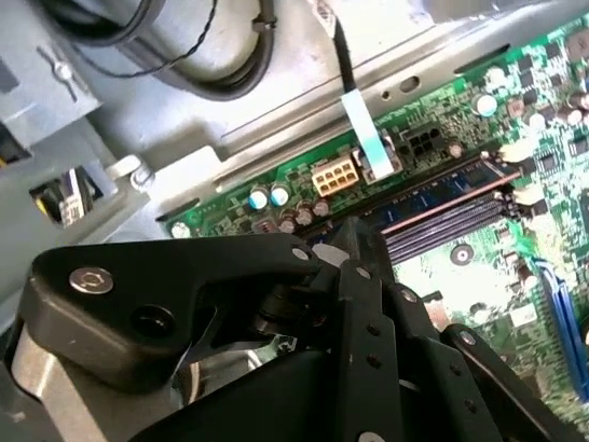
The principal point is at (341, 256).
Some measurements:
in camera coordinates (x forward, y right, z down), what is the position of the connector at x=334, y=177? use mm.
183, -3, -35
